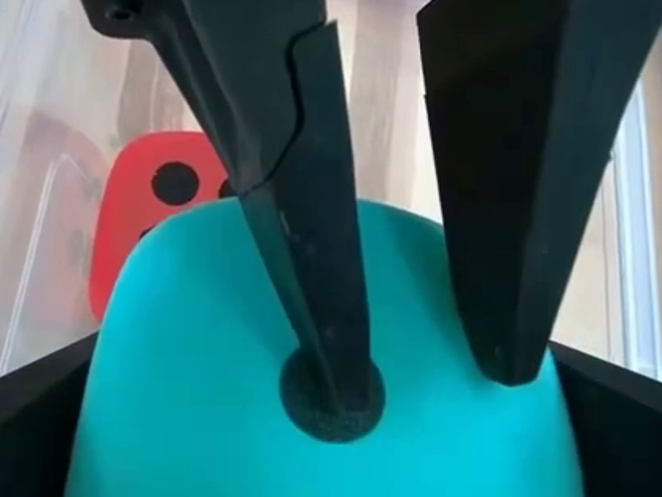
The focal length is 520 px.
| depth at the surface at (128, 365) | 7.1 centimeters |
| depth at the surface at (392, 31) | 35.1 centimeters |
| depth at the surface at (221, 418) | 6.9 centimeters |
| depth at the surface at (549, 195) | 6.8 centimeters |
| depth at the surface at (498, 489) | 7.4 centimeters |
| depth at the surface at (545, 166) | 6.6 centimeters |
